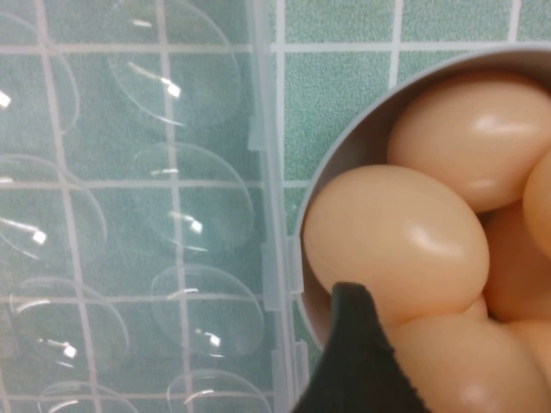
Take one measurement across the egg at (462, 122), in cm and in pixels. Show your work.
Actual size ≈ 3.8 cm
Edges: (418, 98), (534, 163)
Size in the image = sqrt((534 - 418)^2 + (163 - 98)^2) = 133 px
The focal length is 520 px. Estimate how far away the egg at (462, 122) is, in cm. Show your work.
Distance = focal length * actual size / size in the image = 520 * 3.8 / 133 = 14.9 cm
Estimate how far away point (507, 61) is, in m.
0.145
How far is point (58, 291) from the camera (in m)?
0.206
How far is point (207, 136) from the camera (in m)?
0.184
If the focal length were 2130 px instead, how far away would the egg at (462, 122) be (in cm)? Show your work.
Distance = focal length * actual size / size in the image = 2130 * 3.8 / 133 = 60.9 cm
